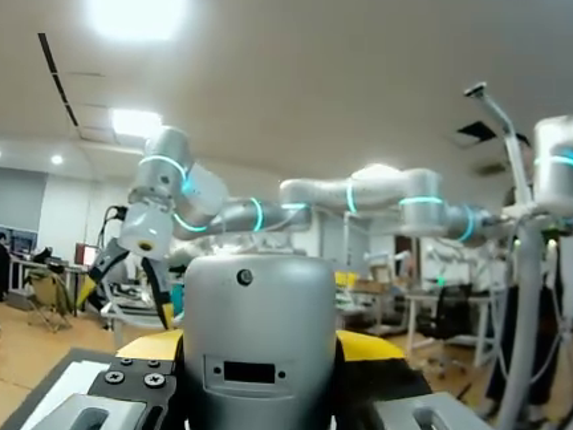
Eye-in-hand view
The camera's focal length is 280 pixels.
1. Distance from camera: which is greater, the probe @ (259, 296) or pixel (474, 270)? Reply in plain English.
That's pixel (474, 270).
2. Which is the more distant of pixel (55, 255) and pixel (248, 305)? Reply in plain English.
Pixel (55, 255).
3. please estimate depth for pixel (410, 179)
(Unit: centimetres) Reply in plain English.
Roughly 70 cm from the viewpoint.
4. Quick one: depth of pixel (81, 59) in centimetres? Reply in plain English.
Pixel (81, 59) sits about 167 cm away.
5. What's the range from the camera to pixel (292, 364) in centimetres? Reply in plain English.
Roughly 7 cm.
6. Distance between pixel (356, 250) and the probe @ (259, 296) please
(Unit: centimetres) Reply in plain English.
It's about 528 cm.
7. For the log: distance between pixel (81, 59) and pixel (474, 270) in centimetres? Reply in plain English.
That's roughly 454 cm.
8. At what distance from the camera does pixel (356, 250) appear in centimetres? Reply in plain English.
Close to 515 cm.
